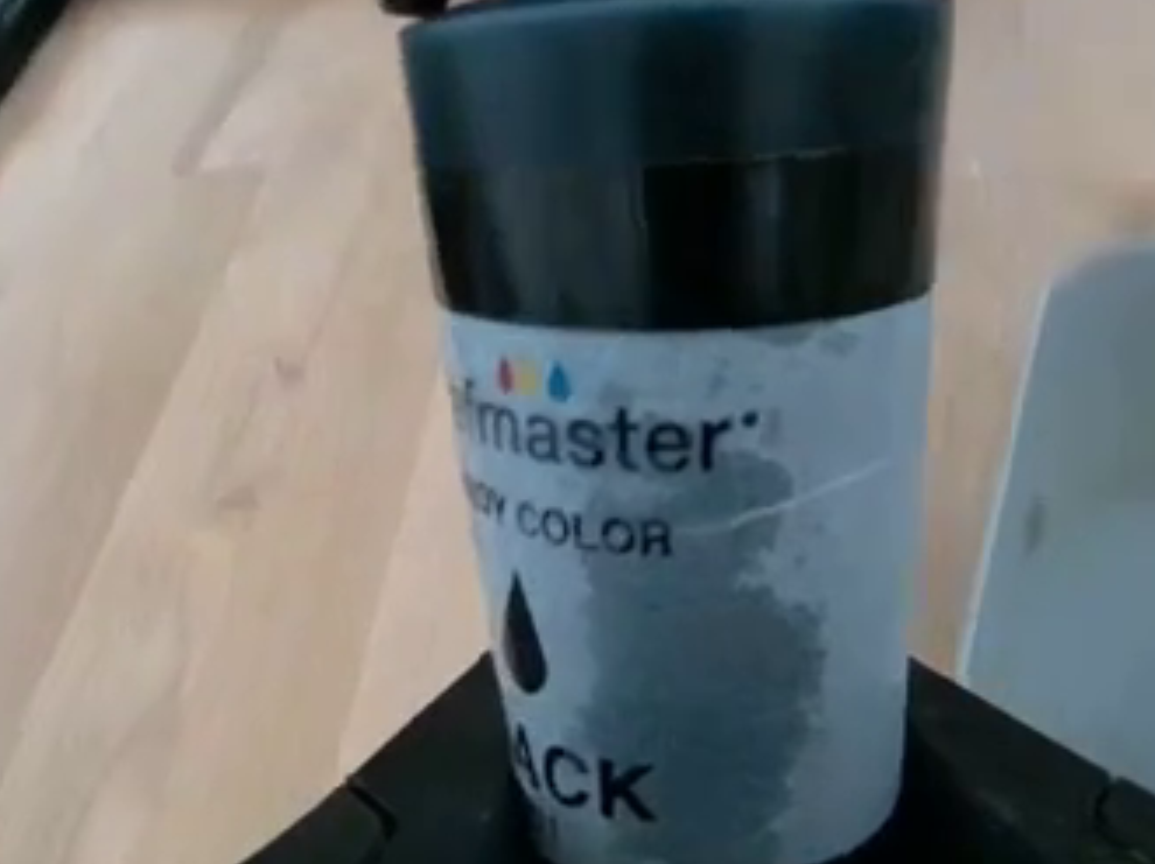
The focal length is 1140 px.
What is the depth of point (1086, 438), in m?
0.265
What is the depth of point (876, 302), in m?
0.067
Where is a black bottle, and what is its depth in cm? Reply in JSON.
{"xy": [677, 103], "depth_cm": 6.0}
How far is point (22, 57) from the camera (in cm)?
53.0
